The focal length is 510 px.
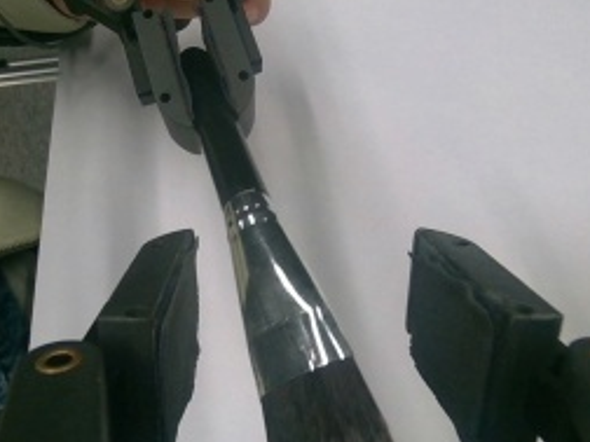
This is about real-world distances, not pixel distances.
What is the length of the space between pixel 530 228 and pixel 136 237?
0.192 m

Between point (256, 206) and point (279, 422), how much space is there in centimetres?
5.3

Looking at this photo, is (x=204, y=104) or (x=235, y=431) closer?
(x=204, y=104)

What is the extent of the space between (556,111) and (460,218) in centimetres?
9.8

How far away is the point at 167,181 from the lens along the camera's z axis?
0.263m

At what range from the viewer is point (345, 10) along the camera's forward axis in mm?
344

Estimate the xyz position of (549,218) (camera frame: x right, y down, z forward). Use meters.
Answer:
(0.124, -0.001, 0.259)

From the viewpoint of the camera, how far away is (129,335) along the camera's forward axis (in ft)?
0.225

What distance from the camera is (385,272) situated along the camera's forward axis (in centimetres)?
24.0

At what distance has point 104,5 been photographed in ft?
0.526

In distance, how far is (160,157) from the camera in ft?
0.891

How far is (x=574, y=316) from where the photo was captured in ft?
0.759

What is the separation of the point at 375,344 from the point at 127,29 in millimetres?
157

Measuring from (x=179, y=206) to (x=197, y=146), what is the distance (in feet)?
0.336

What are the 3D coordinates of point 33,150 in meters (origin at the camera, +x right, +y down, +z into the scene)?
(-0.627, -0.169, 1.182)

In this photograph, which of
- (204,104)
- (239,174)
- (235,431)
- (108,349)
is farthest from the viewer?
(235,431)

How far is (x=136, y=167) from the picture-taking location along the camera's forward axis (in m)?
0.268

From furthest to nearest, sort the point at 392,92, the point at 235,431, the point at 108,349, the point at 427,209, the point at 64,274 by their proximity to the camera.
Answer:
the point at 392,92 → the point at 427,209 → the point at 64,274 → the point at 235,431 → the point at 108,349

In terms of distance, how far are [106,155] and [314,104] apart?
121 millimetres

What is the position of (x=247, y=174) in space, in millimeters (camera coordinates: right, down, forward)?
(-13, -12, 133)

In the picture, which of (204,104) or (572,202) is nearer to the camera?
(204,104)

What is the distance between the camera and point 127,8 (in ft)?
0.512

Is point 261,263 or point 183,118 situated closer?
point 261,263
